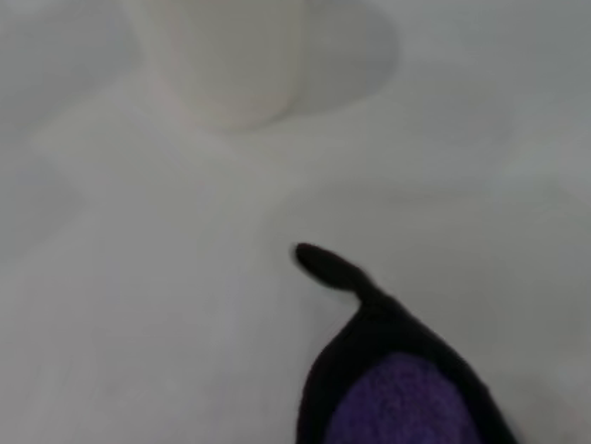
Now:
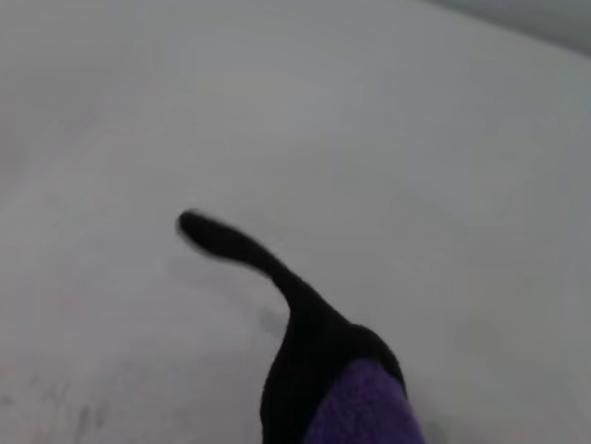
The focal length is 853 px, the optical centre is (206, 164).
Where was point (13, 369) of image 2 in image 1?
[510, 399]
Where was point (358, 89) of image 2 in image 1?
out of view
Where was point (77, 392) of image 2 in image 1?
out of view
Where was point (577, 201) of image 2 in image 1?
out of view
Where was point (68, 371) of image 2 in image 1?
[583, 419]
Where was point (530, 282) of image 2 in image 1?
out of view
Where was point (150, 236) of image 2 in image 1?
out of view
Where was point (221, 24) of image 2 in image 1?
out of view
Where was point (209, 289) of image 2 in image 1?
out of view
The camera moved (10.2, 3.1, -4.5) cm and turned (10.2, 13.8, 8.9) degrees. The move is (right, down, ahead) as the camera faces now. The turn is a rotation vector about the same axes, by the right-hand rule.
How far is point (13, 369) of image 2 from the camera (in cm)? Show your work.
Match in image 1: (510, 399)
Lens distortion: small
Corrected for the turn = (510, 399) rotated by (-10.2, -13.8, -8.9) degrees = (348, 517)
Shift in x = 348 - 13 = 335 px
Pixels from centre = 348 - 206 = 142 px
Depth = (focal length * move right - pixels from centre * move ahead) / shift = (853 * 10.2 - 142 * (-4.5)) / 335 = (8700.6 - (-639)) / 335 = 9339.6 / 335 = 27.9 cm
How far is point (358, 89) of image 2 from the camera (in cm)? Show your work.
Match in image 1: out of view, so can't triangulate
Depth by eye ~ 38.1 cm
